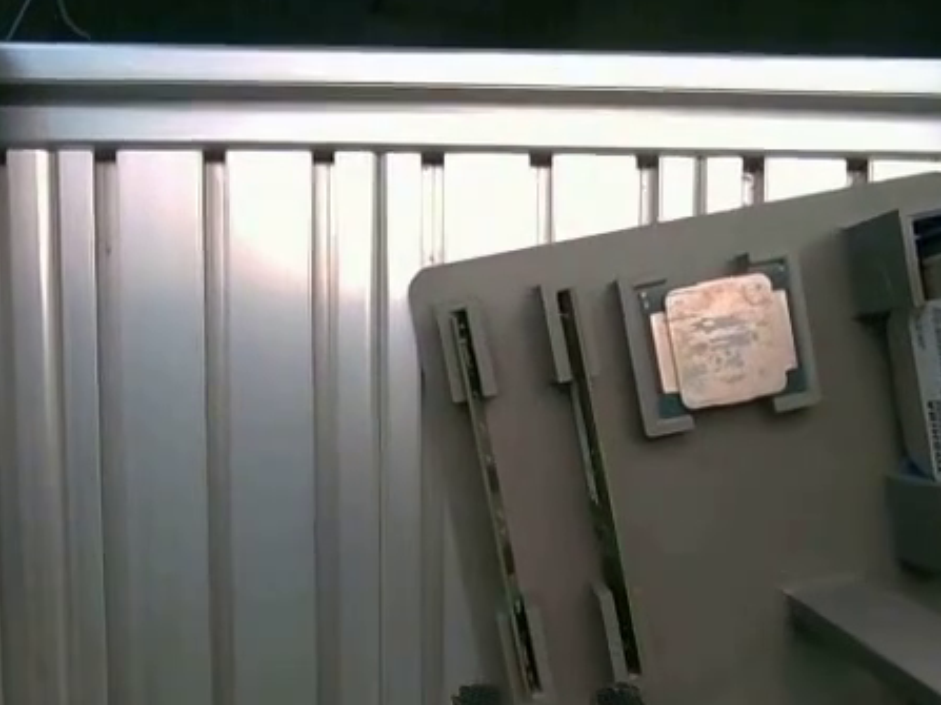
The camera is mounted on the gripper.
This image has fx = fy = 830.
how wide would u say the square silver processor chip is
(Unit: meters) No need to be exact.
Probably around 0.04 m.
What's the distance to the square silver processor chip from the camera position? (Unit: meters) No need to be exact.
Depth: 0.29 m.
